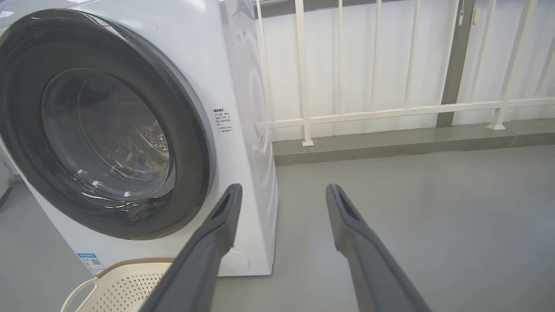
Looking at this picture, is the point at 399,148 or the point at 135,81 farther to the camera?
the point at 399,148

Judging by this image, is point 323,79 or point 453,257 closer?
point 453,257

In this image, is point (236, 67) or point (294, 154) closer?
point (236, 67)

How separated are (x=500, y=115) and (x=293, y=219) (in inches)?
48.10

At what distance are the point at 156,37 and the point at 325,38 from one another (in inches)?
37.49

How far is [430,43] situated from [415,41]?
9.3cm

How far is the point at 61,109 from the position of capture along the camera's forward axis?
0.433 metres

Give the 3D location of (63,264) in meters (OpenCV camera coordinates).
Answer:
(-0.747, 0.384, 0.708)

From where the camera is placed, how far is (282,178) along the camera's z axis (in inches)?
42.57

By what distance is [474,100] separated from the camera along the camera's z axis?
42.49 inches

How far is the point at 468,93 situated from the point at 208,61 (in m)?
1.376

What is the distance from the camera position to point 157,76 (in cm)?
33.6

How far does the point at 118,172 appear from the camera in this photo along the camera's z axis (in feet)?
1.783

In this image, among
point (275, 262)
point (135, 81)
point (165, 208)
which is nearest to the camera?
point (135, 81)

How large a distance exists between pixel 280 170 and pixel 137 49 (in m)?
0.910

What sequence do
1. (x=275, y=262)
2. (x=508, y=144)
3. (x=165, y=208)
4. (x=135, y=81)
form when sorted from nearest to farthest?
(x=135, y=81)
(x=165, y=208)
(x=275, y=262)
(x=508, y=144)

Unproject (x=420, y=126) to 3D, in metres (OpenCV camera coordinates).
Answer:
(0.879, -0.173, 1.277)

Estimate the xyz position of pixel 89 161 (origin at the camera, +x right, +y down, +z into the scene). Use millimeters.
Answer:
(-454, 15, 504)

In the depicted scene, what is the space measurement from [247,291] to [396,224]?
1.698 feet

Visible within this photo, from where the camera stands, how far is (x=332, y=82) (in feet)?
3.802

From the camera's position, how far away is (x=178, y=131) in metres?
0.377

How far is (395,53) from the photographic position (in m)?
1.078

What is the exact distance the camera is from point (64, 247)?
2.540 feet
